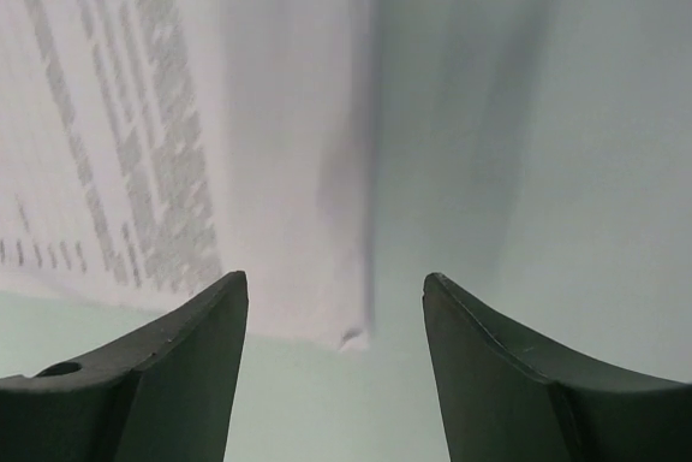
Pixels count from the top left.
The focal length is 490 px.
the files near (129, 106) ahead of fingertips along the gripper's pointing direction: 10 centimeters
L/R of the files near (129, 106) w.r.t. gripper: left
